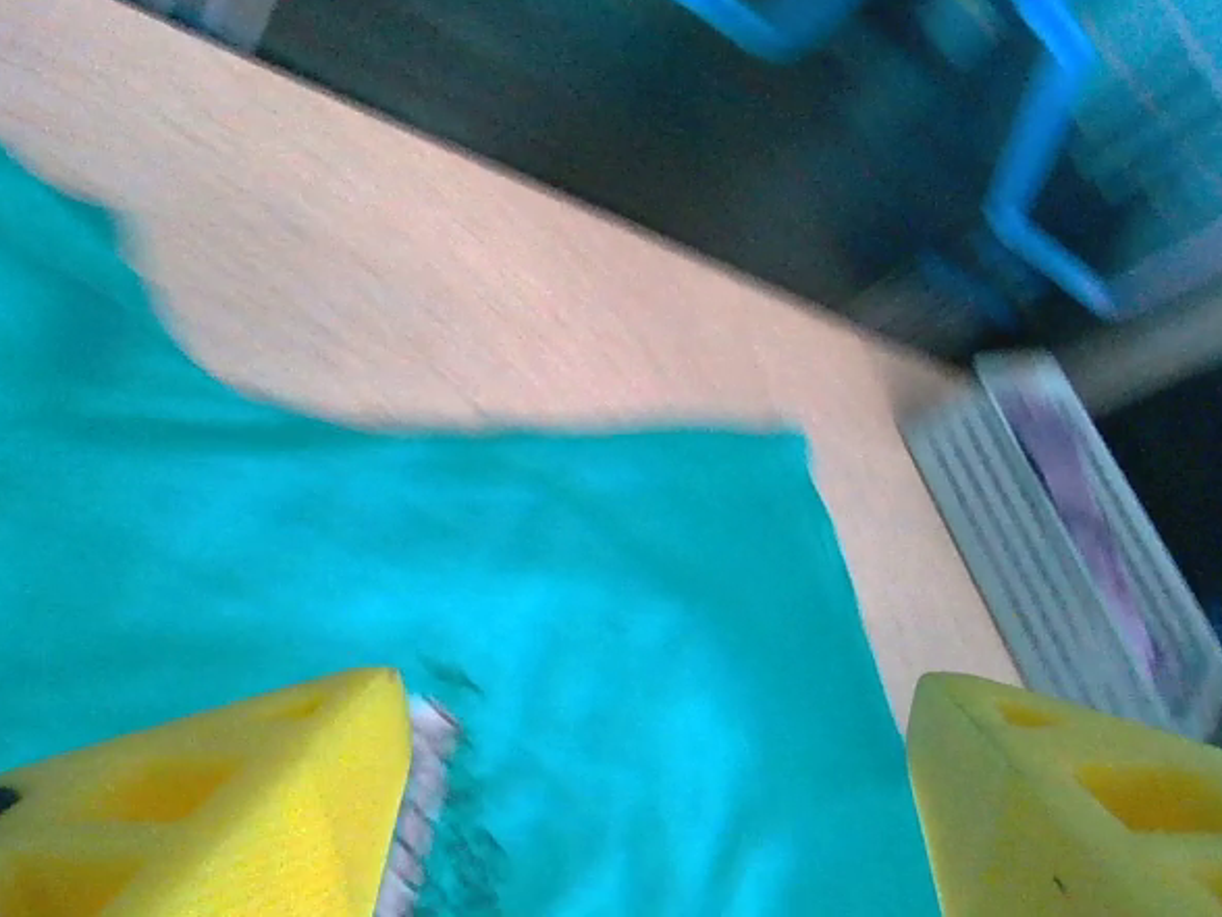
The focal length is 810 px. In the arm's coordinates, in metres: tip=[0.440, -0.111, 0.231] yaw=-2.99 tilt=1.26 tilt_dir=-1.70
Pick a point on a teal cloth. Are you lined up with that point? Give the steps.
Teal cloth: pixel (626, 606)
Spot straight below the gripper: (152, 906)
Offset right in the picture ~ 0.158 m
Offset up in the picture ~ 0.139 m
Picture right, in the arm's axes = (cos(yaw), sin(yaw)) = (cos(-2.99), sin(-2.99)) = (-0.989, -0.151)
Picture up, in the arm's axes = (-sin(yaw), cos(yaw)) = (0.151, -0.989)
Move = offset right * picture right + offset up * picture up = 0.158 * (-0.989, -0.151) + 0.139 * (0.151, -0.989) = (-0.135, -0.161) m
New position = tip + move = (0.440, -0.111) + (-0.135, -0.161) = (0.305, -0.272) m
Distance to move = sqrt((-0.135)**2 + (-0.161)**2) = 0.210 m
Lined up (within 0.02 m)? 0.210 >= 0.02, so no
